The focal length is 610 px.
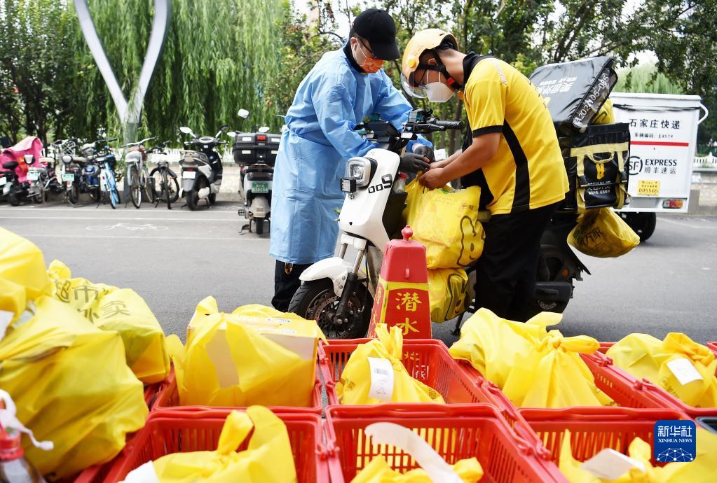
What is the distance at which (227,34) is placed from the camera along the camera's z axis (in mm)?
15547

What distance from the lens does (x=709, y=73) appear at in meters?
10.7

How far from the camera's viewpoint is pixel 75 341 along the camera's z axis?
128 centimetres

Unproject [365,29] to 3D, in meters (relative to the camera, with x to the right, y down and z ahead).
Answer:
(0.04, -1.19, 3.37)

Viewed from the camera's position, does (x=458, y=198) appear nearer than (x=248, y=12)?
Yes

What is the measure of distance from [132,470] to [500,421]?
0.91 meters

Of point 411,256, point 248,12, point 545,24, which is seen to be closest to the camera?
point 411,256

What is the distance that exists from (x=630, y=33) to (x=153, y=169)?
9510 millimetres

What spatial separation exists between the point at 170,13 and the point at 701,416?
49.2 ft

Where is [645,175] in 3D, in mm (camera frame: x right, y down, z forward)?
(4438, -1025, 9367)

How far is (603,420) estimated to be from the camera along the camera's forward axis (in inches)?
63.9

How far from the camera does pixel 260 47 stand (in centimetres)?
1560

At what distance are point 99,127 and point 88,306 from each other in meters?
16.4

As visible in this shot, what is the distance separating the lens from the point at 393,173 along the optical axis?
10.6 feet

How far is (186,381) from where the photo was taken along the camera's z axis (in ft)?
5.63

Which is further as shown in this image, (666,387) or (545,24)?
(545,24)

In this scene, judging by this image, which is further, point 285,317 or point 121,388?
point 285,317

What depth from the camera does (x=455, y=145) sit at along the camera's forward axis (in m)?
12.2

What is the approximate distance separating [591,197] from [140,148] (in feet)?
37.0

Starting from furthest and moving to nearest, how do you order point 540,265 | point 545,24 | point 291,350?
point 545,24 > point 540,265 > point 291,350

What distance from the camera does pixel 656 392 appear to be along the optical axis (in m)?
1.85

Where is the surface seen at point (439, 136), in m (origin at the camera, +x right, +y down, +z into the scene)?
(1.75, -2.29, 13.13)

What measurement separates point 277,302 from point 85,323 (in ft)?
8.77
